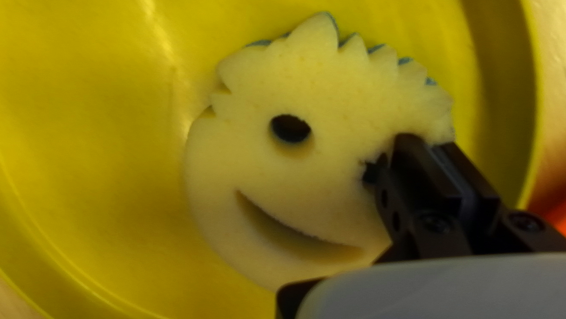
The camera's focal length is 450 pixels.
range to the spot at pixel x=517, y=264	83 mm
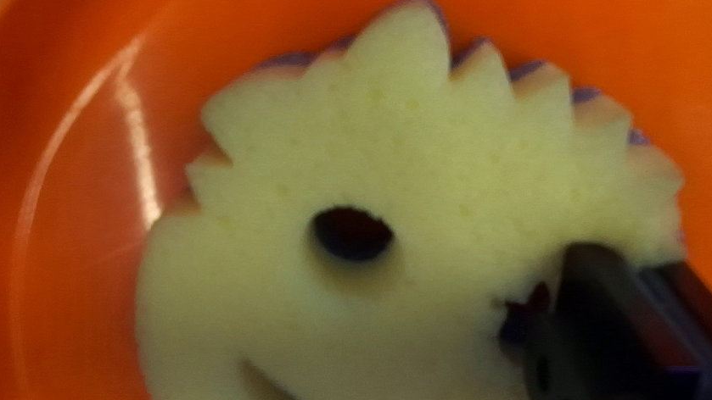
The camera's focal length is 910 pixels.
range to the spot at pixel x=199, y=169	160 mm
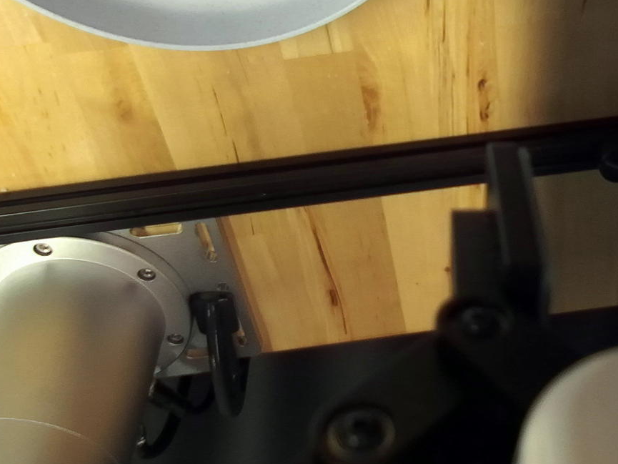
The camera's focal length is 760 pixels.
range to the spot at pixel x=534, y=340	97 mm
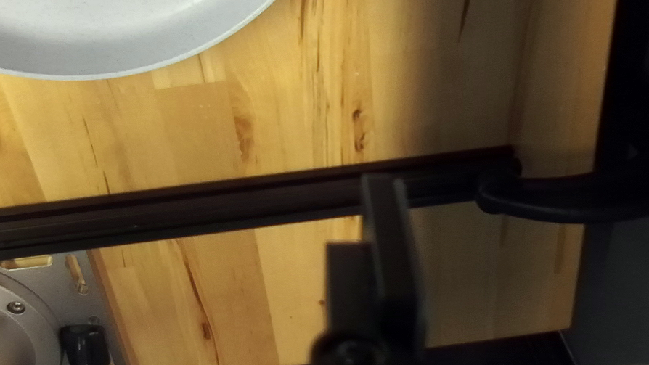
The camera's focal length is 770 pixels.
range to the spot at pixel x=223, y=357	488 mm
